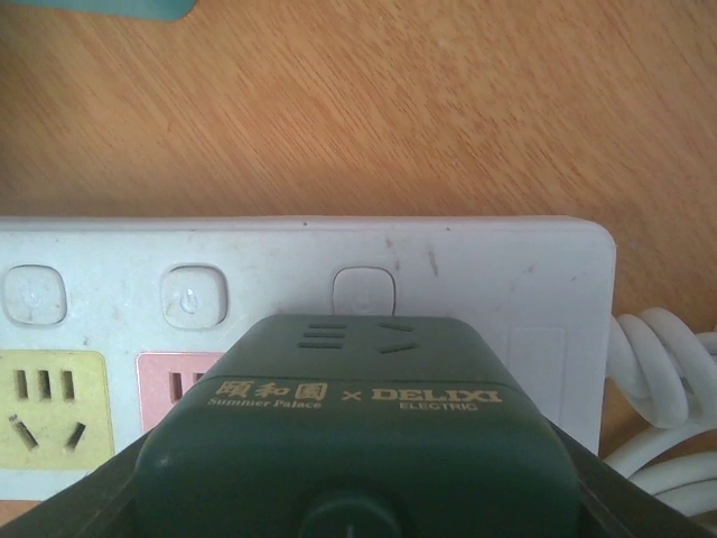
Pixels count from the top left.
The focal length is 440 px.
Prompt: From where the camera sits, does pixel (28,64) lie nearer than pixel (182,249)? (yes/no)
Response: No

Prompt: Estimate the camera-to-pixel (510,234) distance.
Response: Approximately 9.8 centimeters

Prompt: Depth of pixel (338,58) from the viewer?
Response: Approximately 11.9 centimeters

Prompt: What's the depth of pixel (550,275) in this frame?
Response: Approximately 9.9 centimeters

